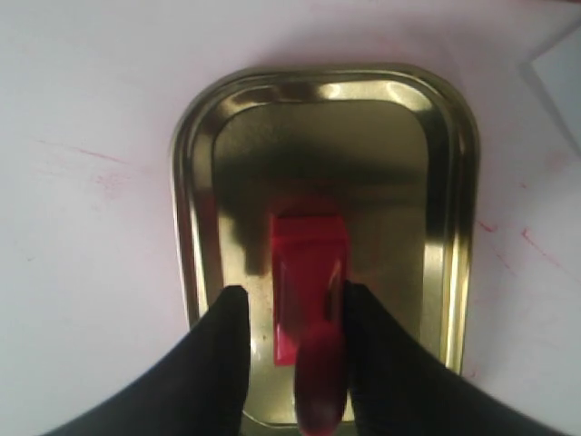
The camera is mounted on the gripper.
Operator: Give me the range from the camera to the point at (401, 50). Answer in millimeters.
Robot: ~126 millimeters
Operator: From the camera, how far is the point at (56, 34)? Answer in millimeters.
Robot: ~122 millimeters
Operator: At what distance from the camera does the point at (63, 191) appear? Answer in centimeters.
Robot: ~13.4 centimeters
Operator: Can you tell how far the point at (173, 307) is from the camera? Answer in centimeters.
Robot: ~14.8 centimeters
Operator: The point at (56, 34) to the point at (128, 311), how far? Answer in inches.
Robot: ~3.4 inches
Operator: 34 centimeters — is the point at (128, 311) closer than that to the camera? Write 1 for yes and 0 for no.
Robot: 1
